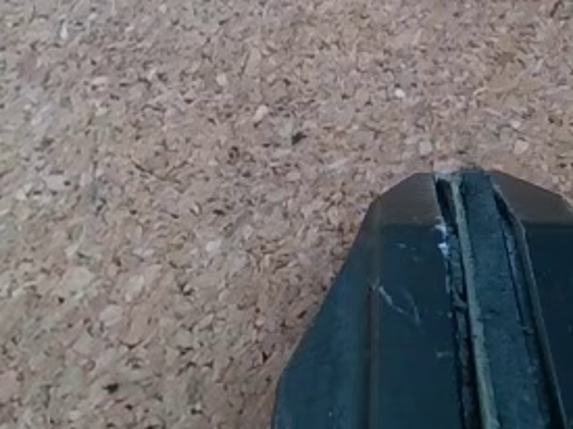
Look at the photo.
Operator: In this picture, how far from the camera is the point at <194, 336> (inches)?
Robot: Roughly 4.0 in.
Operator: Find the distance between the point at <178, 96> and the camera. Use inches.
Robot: Roughly 4.8 in.
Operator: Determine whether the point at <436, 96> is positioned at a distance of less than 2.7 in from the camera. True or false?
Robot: False.
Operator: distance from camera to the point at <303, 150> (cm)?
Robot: Roughly 11.5 cm.
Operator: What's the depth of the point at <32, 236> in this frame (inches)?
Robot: Roughly 4.4 in.
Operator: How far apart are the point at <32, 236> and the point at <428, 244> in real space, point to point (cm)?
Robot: Roughly 5.6 cm.
